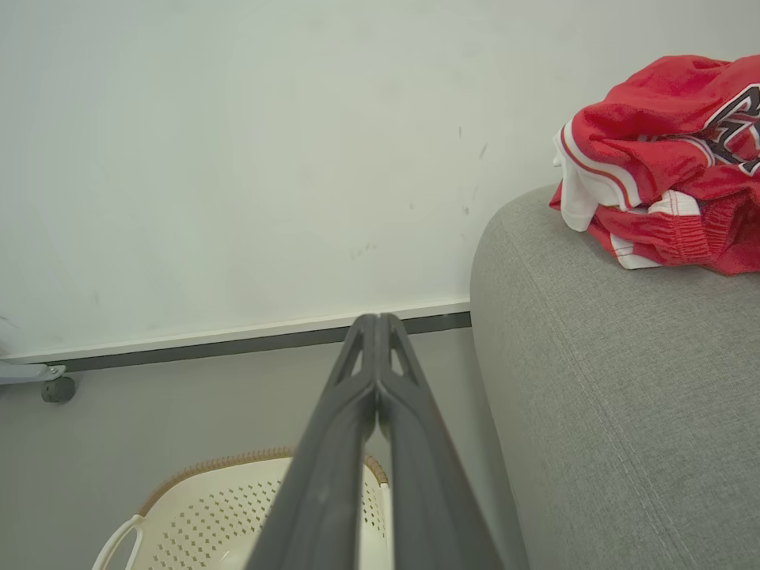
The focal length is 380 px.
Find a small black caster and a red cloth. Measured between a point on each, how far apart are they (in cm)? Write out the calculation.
Small black caster: pixel (58, 389), depth ≈ 80.0 cm
Red cloth: pixel (729, 169), depth ≈ 24.9 cm
Offset across the image ≈ 98.2 cm
Depth offset = 80.0 − 24.9 = 55.1 cm
Distance = √(offset across the image² + depth offset²) = √(98.2² + 55.1²) = 112.6 cm
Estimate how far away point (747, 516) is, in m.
0.17
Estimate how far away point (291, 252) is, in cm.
70.0
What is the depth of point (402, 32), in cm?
49.9
